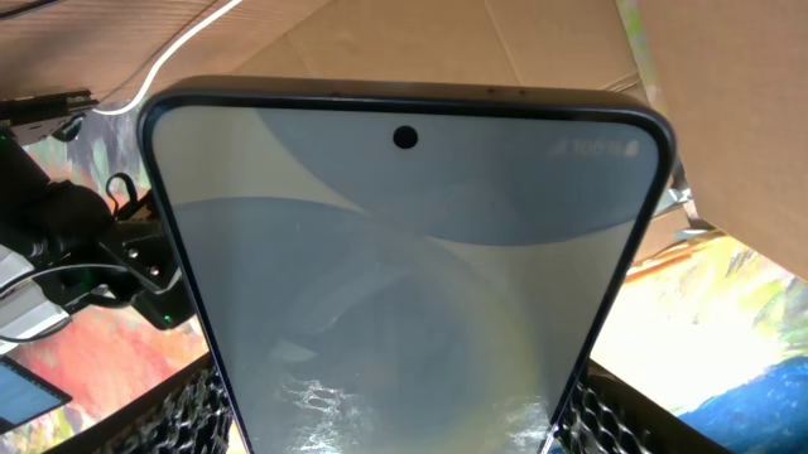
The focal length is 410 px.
sideways + vertical offset from gripper axis to the phone seen at 408,220
In m, please. Right by 0.001 meters, up by 0.044 meters.
Along the viewing direction, how far away is the phone seen at 408,220 in m? 0.066 meters.
